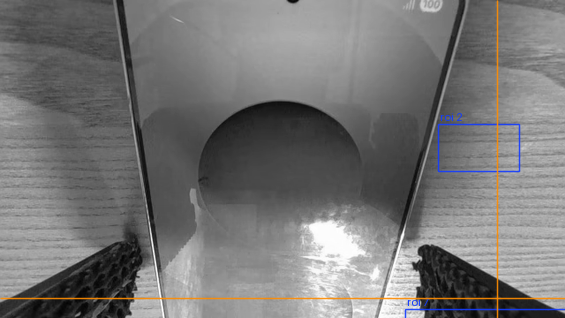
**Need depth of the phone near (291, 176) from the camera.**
Close to 8.7 centimeters.

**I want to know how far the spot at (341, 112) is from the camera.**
About 7.9 centimeters.

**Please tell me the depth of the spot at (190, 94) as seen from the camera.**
It's about 7.5 centimeters away.

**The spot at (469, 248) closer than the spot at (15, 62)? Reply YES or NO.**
NO.

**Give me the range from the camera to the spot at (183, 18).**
Maybe 6.8 centimeters.

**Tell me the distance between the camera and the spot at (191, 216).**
Depth: 9.1 centimeters.

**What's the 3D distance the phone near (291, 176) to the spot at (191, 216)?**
Straight line: 3.4 centimeters.

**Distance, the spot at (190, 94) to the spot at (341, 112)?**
4.1 centimeters or so.

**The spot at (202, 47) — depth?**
About 7.1 centimeters from the camera.

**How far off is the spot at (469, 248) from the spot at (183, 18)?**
roughly 12.0 centimeters

